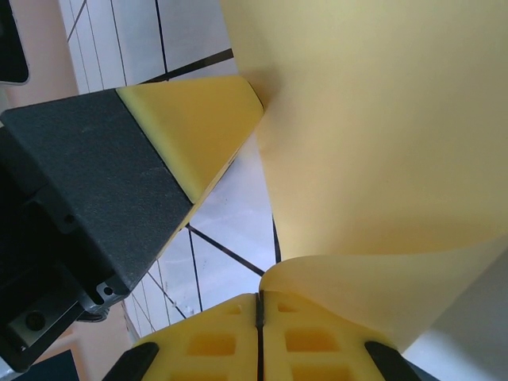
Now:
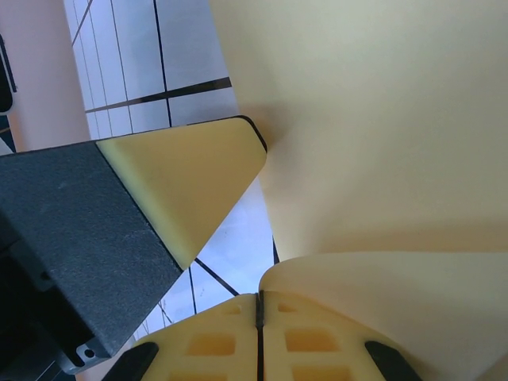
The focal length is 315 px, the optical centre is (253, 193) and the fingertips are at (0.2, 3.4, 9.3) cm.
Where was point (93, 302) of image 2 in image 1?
[113, 237]
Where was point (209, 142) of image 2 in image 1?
[213, 95]
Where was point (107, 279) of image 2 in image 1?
[125, 215]
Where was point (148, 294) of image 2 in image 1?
[162, 227]
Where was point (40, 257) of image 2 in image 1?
[66, 197]
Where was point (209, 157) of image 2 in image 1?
[214, 108]
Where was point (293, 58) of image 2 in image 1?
[287, 23]
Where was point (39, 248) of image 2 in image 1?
[64, 188]
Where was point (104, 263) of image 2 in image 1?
[123, 200]
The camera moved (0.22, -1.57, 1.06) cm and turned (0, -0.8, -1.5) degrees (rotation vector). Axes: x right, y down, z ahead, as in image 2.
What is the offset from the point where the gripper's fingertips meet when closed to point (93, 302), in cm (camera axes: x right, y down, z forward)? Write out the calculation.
Same point in image 1: (113, 237)
Lens distortion: small
Without the rotation = (113, 237) rotated by (0, 0.8, 1.5) degrees = (117, 233)
Shift in y = 233 - 302 = -69 px
Pixels from centre = 233 - 193 = 40 px
Depth = (focal length * move down - pixels from centre * move ahead) / shift = (315 * (-1.57) - 40 * 1.06) / (-69) = (-494.55 - 42.4) / (-69) = -536.95 / (-69) = 7.8 cm
Right of the camera = (x - centre x) * depth / focal length = (93 - 253) * 7.8 / 315 = -4.0 cm
Down from the camera = (y - centre y) * depth / focal length = (302 - 193) * 7.8 / 315 = 2.7 cm
From the fingertips = (right, down, depth) - fingertips = (-4.0, 2.7, 7.8) - (0.2, 3.4, 9.3) = (-4.2, -0.7, -1.5) cm
Between the fingers? maybe
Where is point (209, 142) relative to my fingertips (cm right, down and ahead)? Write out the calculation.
Same point in image 1: (213, 95)
Lens distortion: small
Without the rotation = (213, 95) rotated by (0, 0.8, 1.5) degrees = (220, 94)
Shift in y = 94 - 142 = -48 px
Pixels from centre = 94 - 193 = -99 px
Depth = (focal length * move down - pixels from centre * move ahead) / shift = (315 * (-1.57) - (-99) * 1.06) / (-48) = (-494.55 - (-104.94)) / (-48) = -389.61 / (-48) = 8.1 cm
Right of the camera = (x - centre x) * depth / focal length = (209 - 253) * 8.1 / 315 = -1.1 cm
Down from the camera = (y - centre y) * depth / focal length = (142 - 193) * 8.1 / 315 = -1.3 cm
From the fingertips = (right, down, depth) - fingertips = (-1.1, -1.3, 8.1) - (0.2, 3.4, 9.3) = (-1.3, -4.7, -1.2) cm
Between the fingers? no
